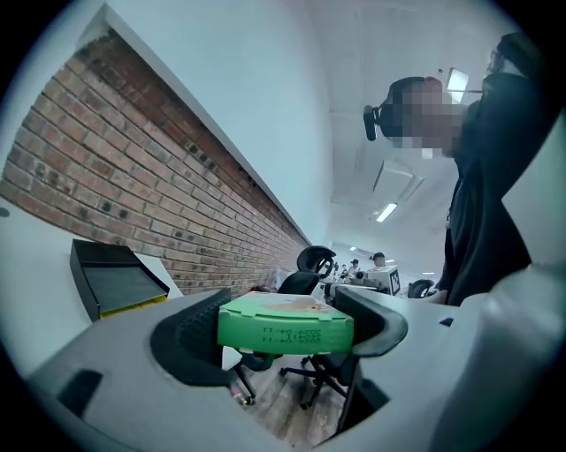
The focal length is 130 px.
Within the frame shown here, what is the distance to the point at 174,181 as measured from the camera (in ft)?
1.700

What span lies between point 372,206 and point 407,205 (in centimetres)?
90.5

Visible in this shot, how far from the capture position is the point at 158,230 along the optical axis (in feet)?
1.662

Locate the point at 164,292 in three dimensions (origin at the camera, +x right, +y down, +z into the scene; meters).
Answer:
(-0.324, 0.188, 0.273)

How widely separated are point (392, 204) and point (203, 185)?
3.544 meters

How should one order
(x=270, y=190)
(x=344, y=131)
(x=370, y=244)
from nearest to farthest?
(x=270, y=190), (x=344, y=131), (x=370, y=244)

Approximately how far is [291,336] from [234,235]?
99.7 centimetres

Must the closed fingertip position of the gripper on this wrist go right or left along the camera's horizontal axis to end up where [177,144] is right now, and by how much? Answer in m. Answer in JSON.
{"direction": "left", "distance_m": 0.493}

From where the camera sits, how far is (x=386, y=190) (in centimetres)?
230.7

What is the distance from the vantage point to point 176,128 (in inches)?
16.94

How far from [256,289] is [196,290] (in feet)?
2.551

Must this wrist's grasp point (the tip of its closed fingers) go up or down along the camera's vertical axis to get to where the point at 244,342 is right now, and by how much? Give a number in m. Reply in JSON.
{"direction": "down", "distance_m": 0.026}

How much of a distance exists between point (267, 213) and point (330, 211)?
3138mm

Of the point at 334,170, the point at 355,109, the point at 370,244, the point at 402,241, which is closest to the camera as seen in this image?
the point at 355,109

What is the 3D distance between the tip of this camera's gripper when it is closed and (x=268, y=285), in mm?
1908

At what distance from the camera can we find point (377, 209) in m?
3.251

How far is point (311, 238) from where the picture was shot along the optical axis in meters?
2.732

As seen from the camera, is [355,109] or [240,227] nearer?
[240,227]

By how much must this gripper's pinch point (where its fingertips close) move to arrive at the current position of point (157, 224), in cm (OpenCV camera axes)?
(-59.7, -5.3, 38.7)

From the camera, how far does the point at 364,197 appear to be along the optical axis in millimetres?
3207

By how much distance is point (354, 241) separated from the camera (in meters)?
4.669

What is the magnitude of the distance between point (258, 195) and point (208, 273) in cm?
72.3

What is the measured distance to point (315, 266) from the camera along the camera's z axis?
70.7 cm

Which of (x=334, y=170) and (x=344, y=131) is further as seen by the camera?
(x=334, y=170)

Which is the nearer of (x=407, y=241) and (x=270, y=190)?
(x=270, y=190)

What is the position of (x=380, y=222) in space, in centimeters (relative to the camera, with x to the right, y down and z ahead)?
(326.5, -8.6, 387.8)

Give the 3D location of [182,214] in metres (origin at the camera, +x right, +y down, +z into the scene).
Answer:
(-0.519, -0.055, 0.600)
